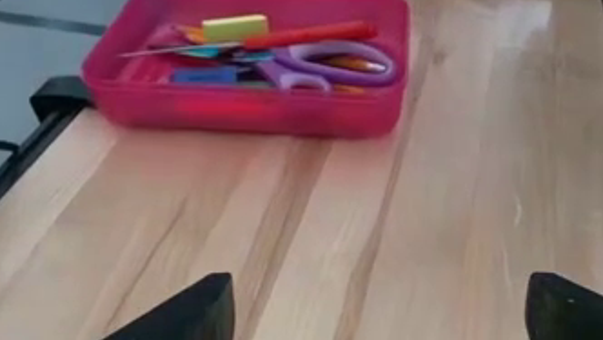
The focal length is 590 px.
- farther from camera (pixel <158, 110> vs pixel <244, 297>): Pixel <158, 110>
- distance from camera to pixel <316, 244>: 12.8 in
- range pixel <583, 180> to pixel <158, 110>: 10.7 in
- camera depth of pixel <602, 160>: 14.3 in
